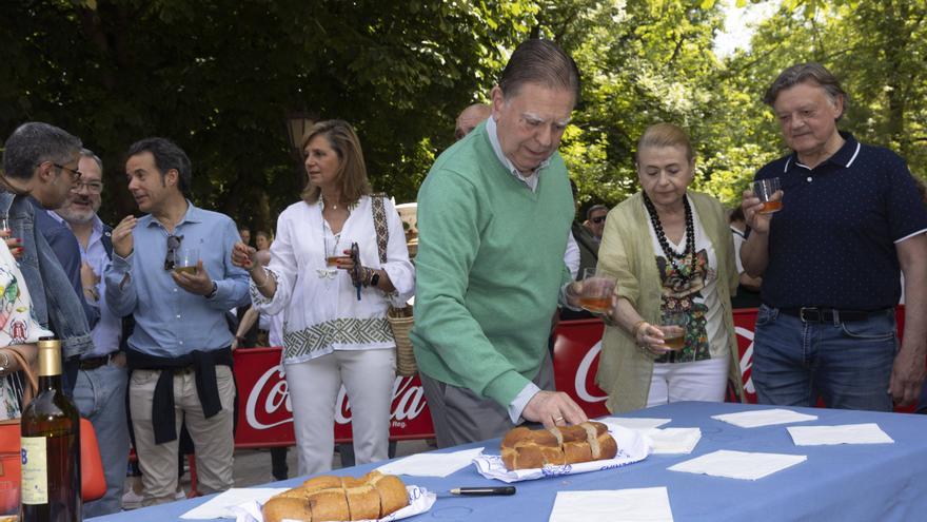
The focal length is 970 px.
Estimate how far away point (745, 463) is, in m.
2.564
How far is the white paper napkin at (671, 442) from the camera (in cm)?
288.9
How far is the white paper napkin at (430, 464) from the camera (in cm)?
272.5
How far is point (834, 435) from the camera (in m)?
2.930
